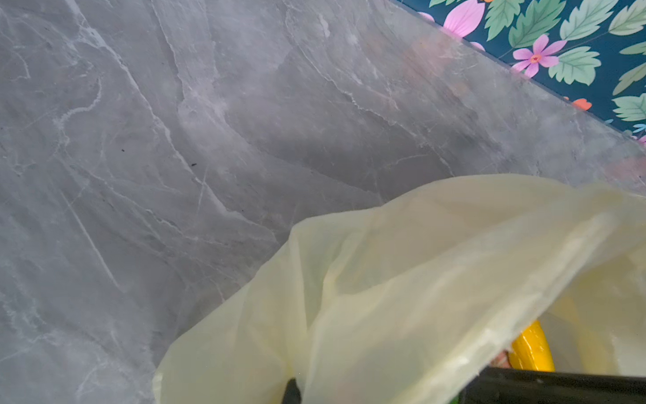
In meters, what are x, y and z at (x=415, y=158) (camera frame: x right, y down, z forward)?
(0.088, -0.039, 0.298)

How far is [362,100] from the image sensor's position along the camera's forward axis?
0.293m

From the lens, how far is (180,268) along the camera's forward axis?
7.24 inches

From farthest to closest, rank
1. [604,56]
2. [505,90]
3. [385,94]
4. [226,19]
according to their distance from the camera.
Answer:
1. [604,56]
2. [505,90]
3. [385,94]
4. [226,19]

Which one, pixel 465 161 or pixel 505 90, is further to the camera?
pixel 505 90

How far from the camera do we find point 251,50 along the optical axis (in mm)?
260

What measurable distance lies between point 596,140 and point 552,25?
0.548 ft

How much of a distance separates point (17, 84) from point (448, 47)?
15.87 inches

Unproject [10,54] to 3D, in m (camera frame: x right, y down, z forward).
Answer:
(-0.198, -0.088, 0.184)

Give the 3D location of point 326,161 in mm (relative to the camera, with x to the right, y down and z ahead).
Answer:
(2, -31, 255)

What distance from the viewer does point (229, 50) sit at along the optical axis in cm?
25.1

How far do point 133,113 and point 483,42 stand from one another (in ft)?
1.428

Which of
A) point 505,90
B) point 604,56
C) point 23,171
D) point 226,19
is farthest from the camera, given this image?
point 604,56

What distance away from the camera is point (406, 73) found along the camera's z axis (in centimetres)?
33.3

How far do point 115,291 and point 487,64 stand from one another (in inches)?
17.82

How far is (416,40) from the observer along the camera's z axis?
0.357m

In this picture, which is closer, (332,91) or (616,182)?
(332,91)

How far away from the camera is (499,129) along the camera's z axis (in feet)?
1.212

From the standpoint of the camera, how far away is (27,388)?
0.451 feet

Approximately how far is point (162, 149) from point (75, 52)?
0.084 meters

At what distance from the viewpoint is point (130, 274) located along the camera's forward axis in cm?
17.2

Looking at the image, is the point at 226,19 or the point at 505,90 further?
the point at 505,90

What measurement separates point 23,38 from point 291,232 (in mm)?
211
